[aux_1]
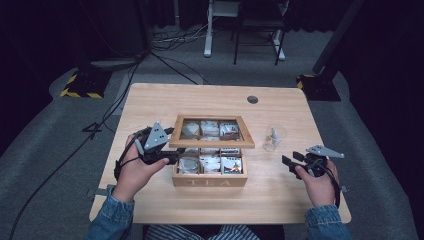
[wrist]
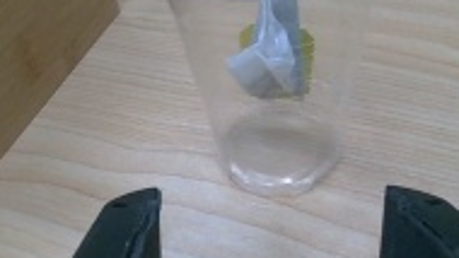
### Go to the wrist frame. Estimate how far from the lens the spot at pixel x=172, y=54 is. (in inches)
Approx. 10.4 in

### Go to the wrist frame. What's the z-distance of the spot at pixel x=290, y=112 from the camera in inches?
Approx. 6.5 in

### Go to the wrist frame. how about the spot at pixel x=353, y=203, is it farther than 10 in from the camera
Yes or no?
No

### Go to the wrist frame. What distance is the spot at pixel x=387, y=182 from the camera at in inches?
Approx. 7.8 in

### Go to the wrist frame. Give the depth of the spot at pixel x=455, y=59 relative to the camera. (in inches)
Approx. 9.4 in

